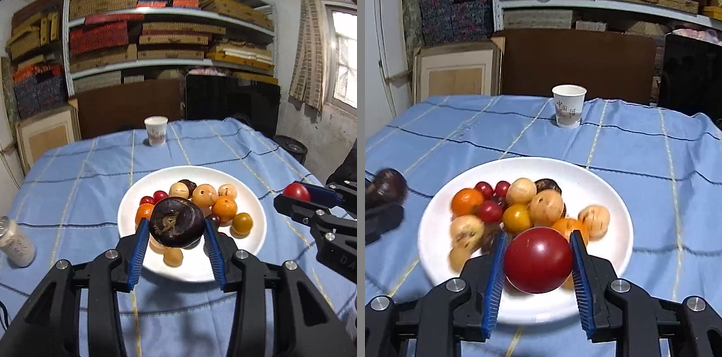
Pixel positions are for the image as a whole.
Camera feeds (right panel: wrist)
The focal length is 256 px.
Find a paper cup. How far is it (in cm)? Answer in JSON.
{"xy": [569, 105], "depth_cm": 52.3}
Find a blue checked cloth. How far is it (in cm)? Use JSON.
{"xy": [661, 181], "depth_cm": 40.1}
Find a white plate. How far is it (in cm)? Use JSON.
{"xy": [600, 185], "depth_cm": 34.9}
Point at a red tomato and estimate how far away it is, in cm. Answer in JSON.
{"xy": [538, 259], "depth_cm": 10.4}
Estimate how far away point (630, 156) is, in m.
0.466
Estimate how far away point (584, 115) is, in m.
0.610
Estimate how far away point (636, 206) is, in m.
0.359
